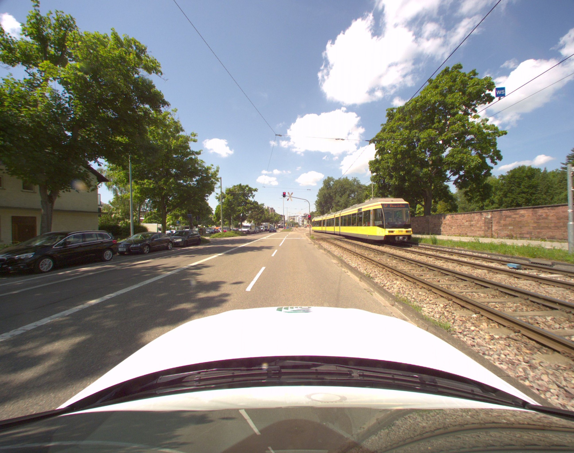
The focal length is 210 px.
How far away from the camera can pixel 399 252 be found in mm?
11980

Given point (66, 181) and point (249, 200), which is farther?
point (249, 200)

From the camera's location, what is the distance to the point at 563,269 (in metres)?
6.72

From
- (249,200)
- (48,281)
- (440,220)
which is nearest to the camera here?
(48,281)

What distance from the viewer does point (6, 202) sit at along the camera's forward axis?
49.3 feet

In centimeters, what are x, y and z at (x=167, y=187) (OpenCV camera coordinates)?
(-1099, -335, 1902)

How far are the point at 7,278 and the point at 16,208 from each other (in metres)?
11.3

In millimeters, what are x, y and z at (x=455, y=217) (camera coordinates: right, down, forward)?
(14774, -661, 19280)

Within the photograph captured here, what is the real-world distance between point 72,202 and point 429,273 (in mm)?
26865

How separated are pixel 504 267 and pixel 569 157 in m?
113

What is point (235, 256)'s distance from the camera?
37.1 feet

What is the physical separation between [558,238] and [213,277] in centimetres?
1785

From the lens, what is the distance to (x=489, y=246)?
389 inches

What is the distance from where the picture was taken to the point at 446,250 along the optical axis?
1187cm

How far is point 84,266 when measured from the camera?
9966 millimetres

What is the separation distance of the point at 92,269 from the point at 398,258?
12988 millimetres

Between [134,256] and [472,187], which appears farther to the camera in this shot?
[472,187]

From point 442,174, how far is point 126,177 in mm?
33692

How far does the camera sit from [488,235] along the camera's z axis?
1595cm

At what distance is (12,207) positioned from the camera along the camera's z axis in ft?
47.6

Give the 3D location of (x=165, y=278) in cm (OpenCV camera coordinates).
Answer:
(-368, 156, 633)

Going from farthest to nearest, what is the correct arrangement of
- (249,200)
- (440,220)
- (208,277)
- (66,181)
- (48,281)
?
1. (249,200)
2. (440,220)
3. (66,181)
4. (48,281)
5. (208,277)

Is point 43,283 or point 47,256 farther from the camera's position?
point 47,256
